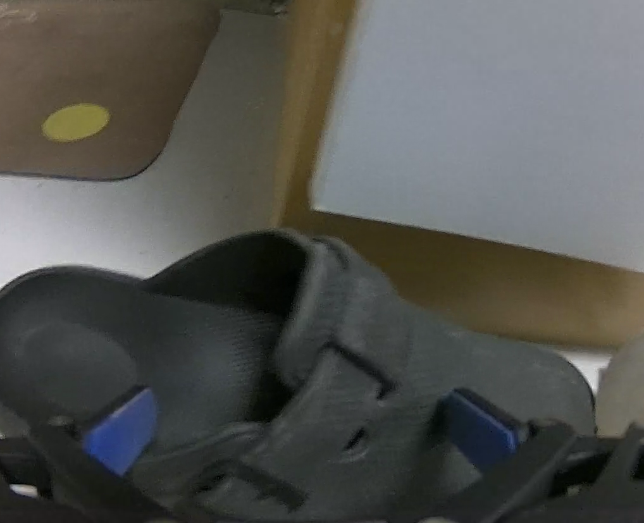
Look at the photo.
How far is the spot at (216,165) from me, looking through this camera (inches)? About 12.3 in
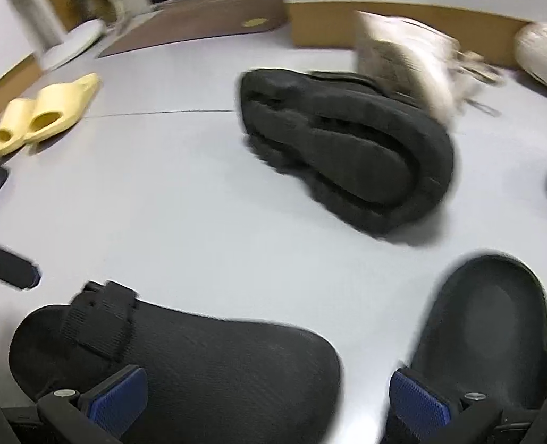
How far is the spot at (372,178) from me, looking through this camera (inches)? About 12.1 in
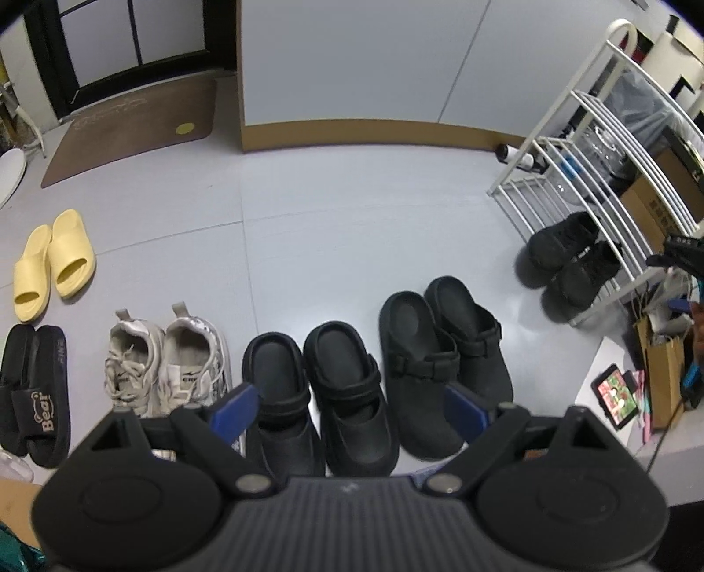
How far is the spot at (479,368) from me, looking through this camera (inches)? About 19.6 in
